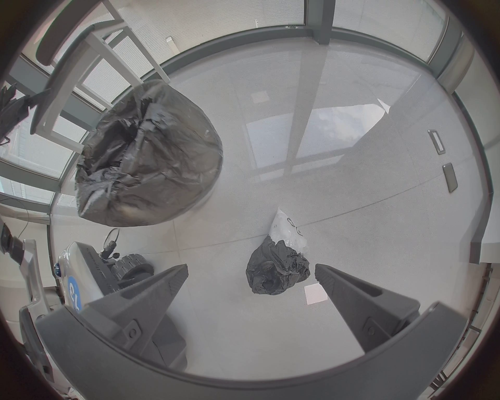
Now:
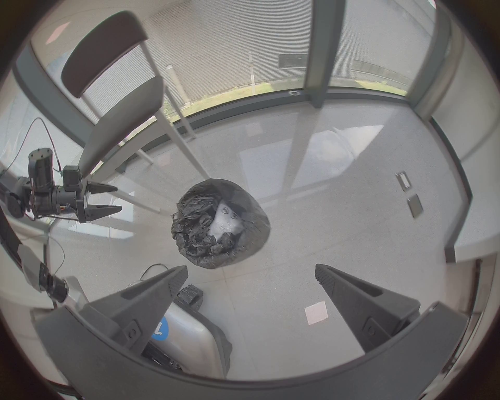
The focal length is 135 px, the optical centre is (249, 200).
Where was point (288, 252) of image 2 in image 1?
[270, 215]
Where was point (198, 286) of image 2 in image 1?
[146, 256]
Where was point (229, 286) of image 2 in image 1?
[182, 261]
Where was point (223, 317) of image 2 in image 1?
[177, 302]
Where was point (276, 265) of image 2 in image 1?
[249, 236]
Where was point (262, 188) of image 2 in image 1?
[237, 121]
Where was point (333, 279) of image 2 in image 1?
on the gripper
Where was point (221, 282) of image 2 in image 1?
[173, 255]
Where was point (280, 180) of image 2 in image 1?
[265, 109]
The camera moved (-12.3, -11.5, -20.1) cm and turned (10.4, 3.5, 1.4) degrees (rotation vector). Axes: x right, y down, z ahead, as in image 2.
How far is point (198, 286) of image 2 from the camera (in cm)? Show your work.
In image 1: (146, 256)
Lens distortion: too large to triangulate
Depth by eye ≈ 50.2 cm
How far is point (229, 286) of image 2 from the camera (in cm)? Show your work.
In image 1: (182, 261)
Lens distortion: too large to triangulate
Depth by eye ≈ 49.3 cm
